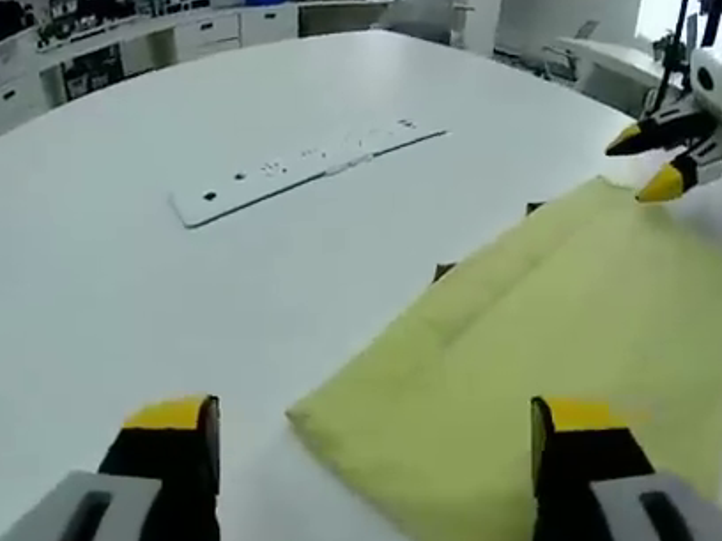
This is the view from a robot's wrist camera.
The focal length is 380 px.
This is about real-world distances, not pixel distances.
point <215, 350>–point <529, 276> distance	19.1 cm
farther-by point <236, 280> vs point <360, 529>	9.5 cm
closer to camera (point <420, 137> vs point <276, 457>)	Point <276, 457>
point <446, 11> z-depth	213.7 cm
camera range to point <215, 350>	18.2 cm
